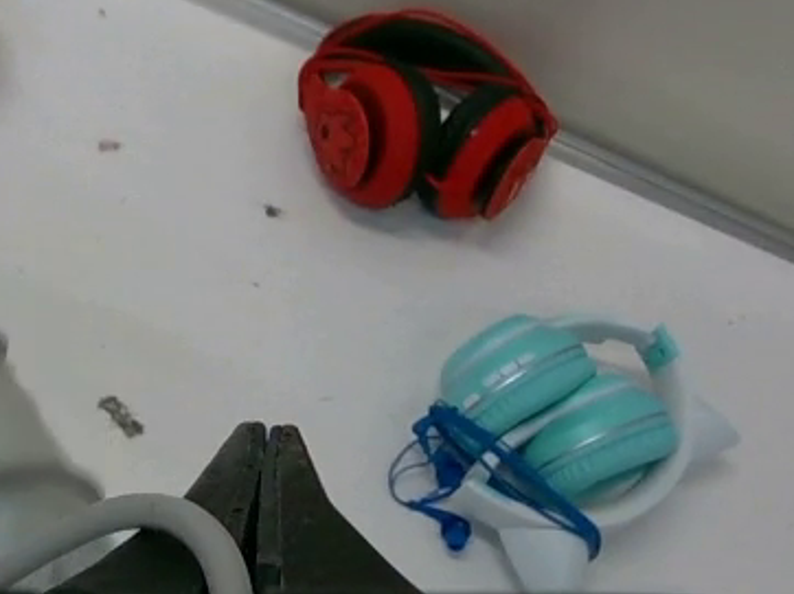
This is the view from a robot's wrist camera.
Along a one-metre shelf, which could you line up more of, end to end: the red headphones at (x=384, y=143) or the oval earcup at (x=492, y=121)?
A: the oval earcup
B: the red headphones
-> A
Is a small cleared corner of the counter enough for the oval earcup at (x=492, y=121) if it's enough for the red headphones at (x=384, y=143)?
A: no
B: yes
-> B
